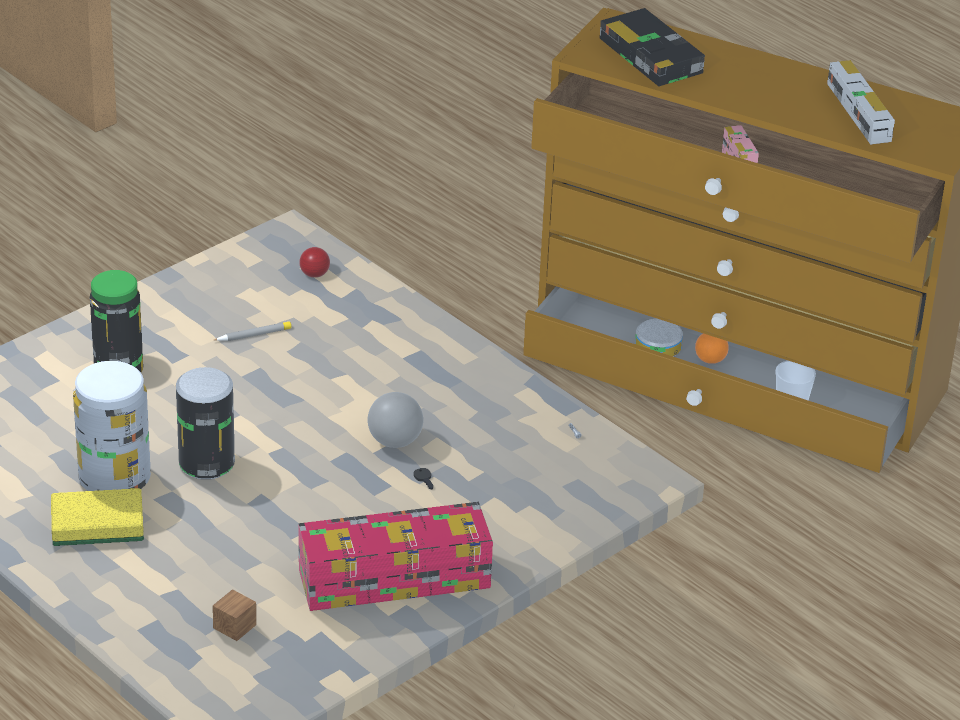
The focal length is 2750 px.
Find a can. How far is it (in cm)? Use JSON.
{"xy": [205, 423], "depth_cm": 317.6}
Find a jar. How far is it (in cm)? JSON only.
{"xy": [111, 427], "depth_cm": 312.9}
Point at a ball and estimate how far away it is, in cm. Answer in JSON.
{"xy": [395, 419], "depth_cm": 324.7}
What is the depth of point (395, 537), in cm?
305.3
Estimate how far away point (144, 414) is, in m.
3.154
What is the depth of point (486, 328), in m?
5.048
